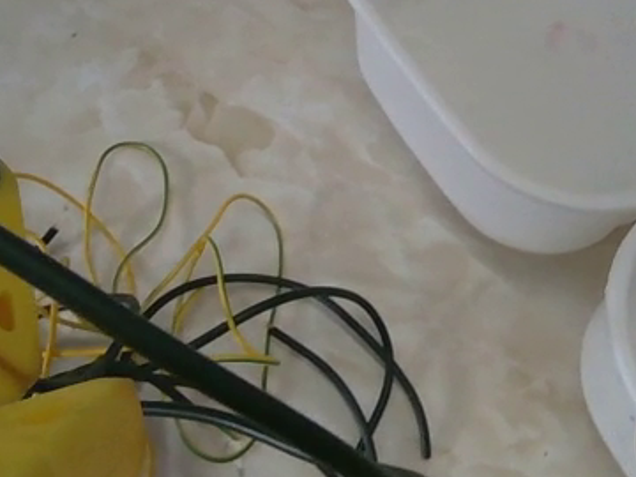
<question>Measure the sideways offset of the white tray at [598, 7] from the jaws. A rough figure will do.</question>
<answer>right 4 inches</answer>
